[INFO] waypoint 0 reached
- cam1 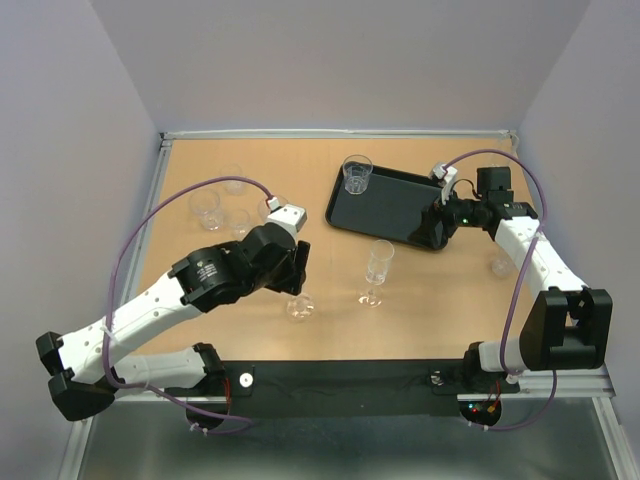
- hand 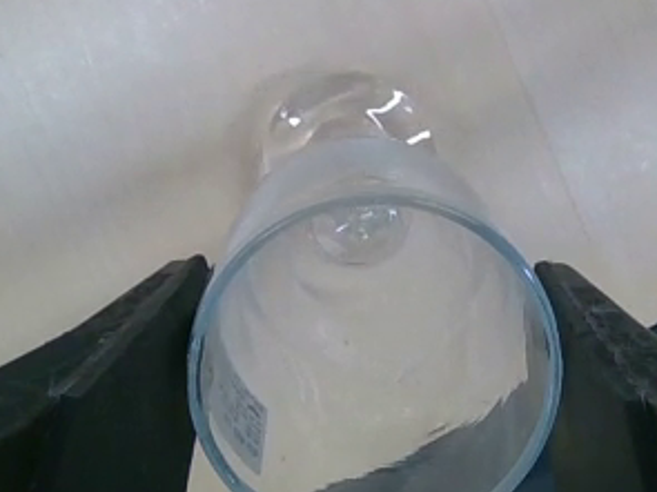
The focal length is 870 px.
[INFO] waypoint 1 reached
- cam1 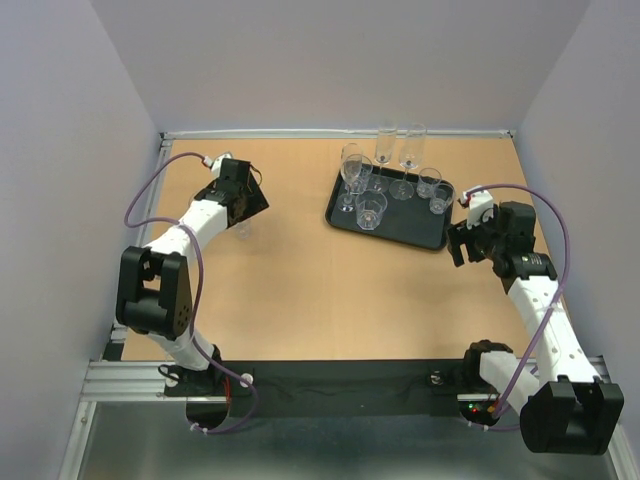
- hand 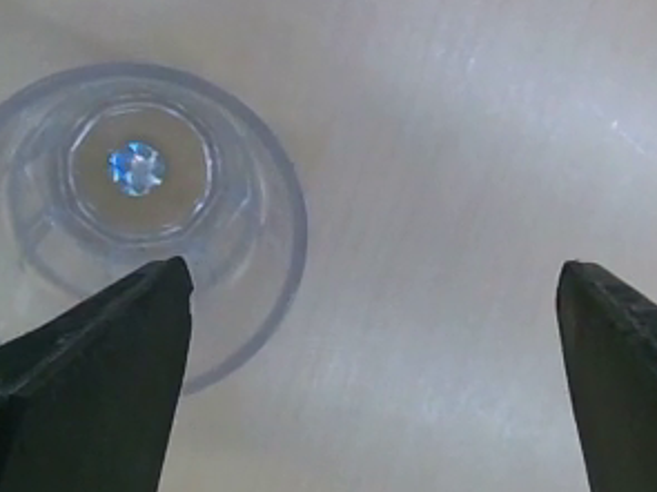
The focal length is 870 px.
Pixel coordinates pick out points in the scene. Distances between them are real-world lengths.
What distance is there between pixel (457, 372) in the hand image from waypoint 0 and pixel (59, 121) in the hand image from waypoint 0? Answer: Roughly 25.1 centimetres.
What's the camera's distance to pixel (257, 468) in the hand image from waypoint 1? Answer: The camera is 25.6 centimetres from pixel (257, 468) in the hand image from waypoint 1.
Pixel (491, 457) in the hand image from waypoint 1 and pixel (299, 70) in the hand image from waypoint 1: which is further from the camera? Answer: Pixel (491, 457) in the hand image from waypoint 1.
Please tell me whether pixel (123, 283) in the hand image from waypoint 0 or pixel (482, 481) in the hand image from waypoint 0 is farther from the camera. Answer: The farther one is pixel (123, 283) in the hand image from waypoint 0.
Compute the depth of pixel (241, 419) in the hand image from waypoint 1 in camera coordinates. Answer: Estimated at 25.1 centimetres.
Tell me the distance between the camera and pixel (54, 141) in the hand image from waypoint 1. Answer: Estimated at 22.1 centimetres.
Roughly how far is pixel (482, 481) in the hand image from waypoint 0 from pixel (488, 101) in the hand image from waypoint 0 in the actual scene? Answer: About 25.0 centimetres apart.
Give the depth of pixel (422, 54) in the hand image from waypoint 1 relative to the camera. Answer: Estimated at 23.0 centimetres.
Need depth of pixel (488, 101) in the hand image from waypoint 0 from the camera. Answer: 35.5 centimetres, roughly.
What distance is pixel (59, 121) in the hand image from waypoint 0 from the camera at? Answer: It's 34.8 centimetres away.
